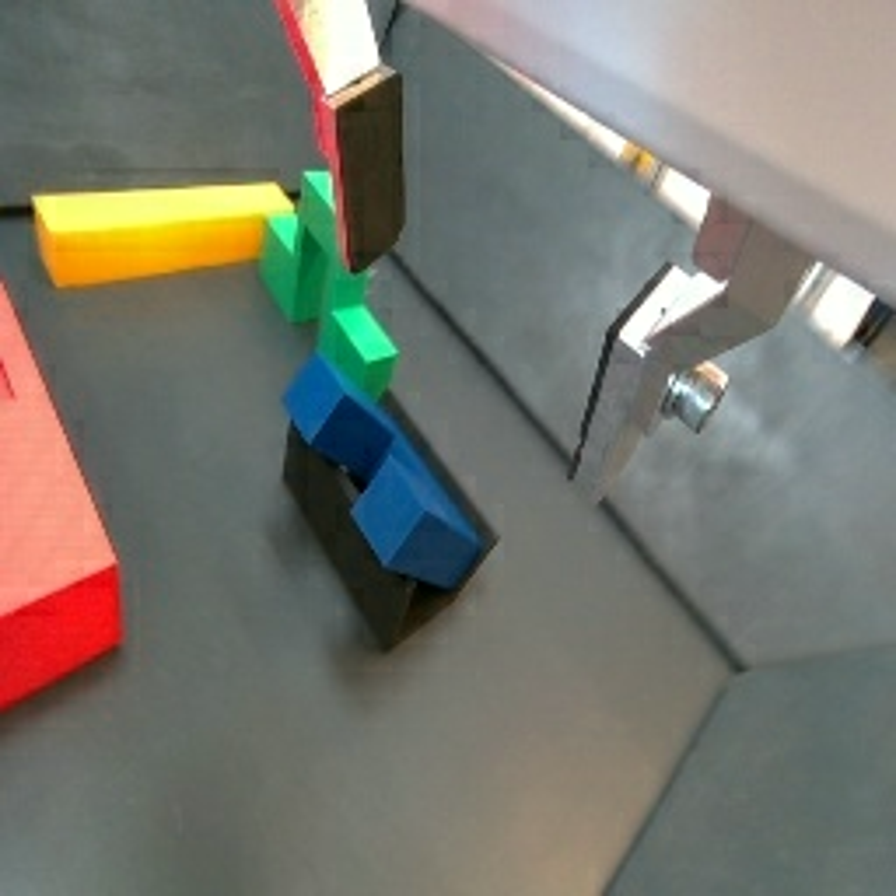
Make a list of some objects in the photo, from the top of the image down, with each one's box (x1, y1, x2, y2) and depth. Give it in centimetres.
green block: [301, 172, 340, 259], 40.7 cm
yellow block: [35, 182, 294, 287], 42.2 cm
green block: [259, 214, 301, 322], 46.9 cm
red block: [0, 284, 122, 710], 23.4 cm
green block: [318, 304, 399, 399], 41.0 cm
blue block: [284, 354, 399, 486], 29.8 cm
blue block: [350, 438, 483, 588], 26.8 cm

